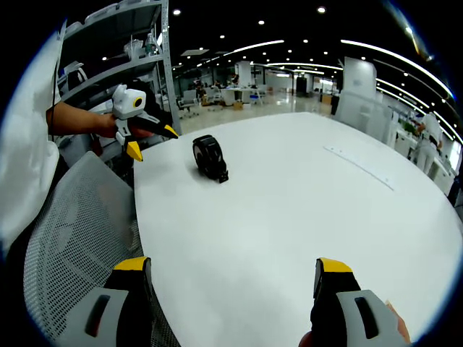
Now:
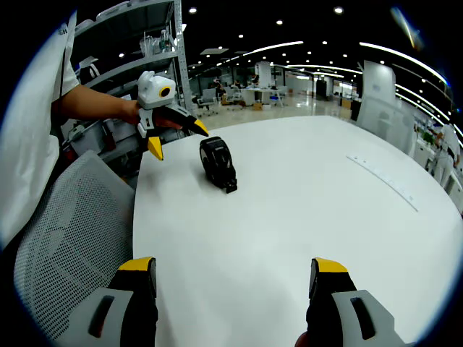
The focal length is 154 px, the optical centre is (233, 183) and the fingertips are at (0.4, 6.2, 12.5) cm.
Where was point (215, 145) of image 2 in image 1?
[207, 142]
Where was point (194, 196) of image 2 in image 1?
[188, 188]
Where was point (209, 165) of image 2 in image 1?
[203, 160]
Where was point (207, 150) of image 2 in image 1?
[201, 147]
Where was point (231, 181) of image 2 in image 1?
[223, 173]
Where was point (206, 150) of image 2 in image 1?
[200, 146]
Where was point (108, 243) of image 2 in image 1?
[113, 239]
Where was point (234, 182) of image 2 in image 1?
[225, 173]
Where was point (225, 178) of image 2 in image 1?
[217, 170]
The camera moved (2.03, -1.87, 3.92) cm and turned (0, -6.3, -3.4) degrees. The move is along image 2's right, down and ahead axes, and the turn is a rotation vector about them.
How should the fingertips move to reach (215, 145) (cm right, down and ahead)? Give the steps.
In image 1: (207, 142)
Lens distortion: too large to triangulate
Depth ≈ 27.9 cm
Right of the camera ≈ -3.5 cm
Down from the camera ≈ -7.0 cm
From the fingertips = (right, down, depth) - fingertips = (-3.5, -7.0, 27.9) - (0.4, 6.2, 12.5) = (-3.9, -13.2, 15.4) cm
If I closed now, would that point be between the fingertips? no
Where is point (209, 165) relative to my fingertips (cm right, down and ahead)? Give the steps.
In image 1: (203, 160)
Lens distortion: too large to triangulate
Depth ≈ 30.3 cm
Right of the camera ≈ -4.9 cm
Down from the camera ≈ -3.4 cm
From the fingertips = (right, down, depth) - fingertips = (-4.9, -3.4, 30.3) - (0.4, 6.2, 12.5) = (-5.3, -9.6, 17.8) cm
If I closed now, would that point be between the fingertips? no
